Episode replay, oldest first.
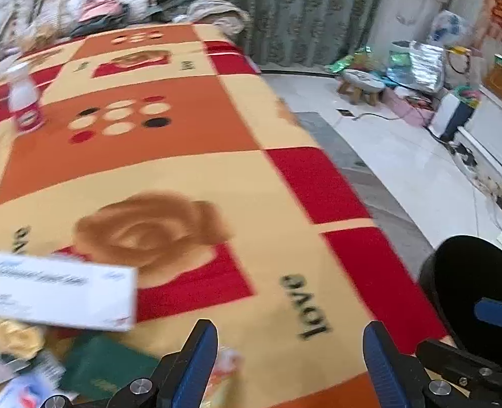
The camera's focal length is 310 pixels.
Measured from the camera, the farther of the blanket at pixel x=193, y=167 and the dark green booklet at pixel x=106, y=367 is the blanket.
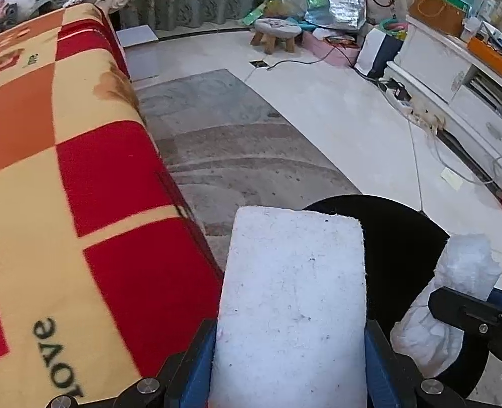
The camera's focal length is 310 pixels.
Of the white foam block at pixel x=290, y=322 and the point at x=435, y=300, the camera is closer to the white foam block at pixel x=290, y=322.
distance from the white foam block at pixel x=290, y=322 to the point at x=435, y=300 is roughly 0.090 metres
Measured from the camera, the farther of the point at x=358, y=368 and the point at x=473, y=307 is the point at x=473, y=307.
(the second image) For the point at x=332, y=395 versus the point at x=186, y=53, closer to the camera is the point at x=332, y=395.
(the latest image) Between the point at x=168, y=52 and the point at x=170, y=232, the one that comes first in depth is the point at x=170, y=232.
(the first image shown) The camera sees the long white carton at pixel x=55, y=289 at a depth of 0.168 metres.
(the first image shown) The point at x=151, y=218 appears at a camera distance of 0.273 metres.
